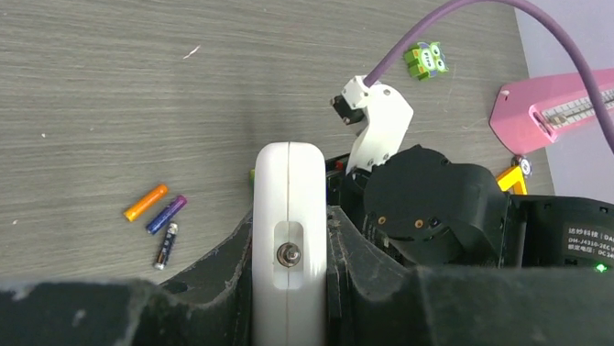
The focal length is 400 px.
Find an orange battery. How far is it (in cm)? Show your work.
Location: (158, 192)
Opposite edges: (126, 218), (165, 186)
Size in the image = √((165 − 126)² + (218 − 186)²) = 50 px
True size ≈ 4.3 cm
Distance = focal length × true size / size in the image = 400 × 4.3 / 50 = 34.4 cm
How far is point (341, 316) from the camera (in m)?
0.085
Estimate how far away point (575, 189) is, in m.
0.754
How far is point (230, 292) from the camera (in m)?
0.070
